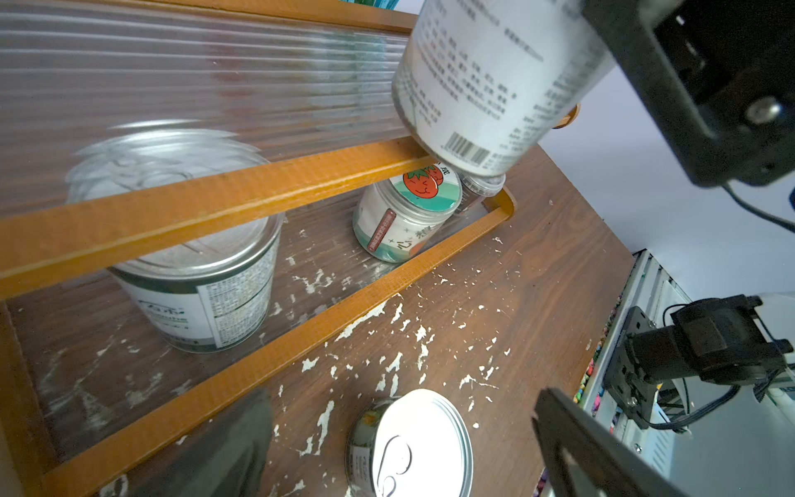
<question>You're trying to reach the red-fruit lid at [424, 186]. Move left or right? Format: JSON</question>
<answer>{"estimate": "right"}</answer>
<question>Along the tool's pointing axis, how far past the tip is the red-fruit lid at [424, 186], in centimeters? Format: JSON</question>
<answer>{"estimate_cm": 17.3}</answer>
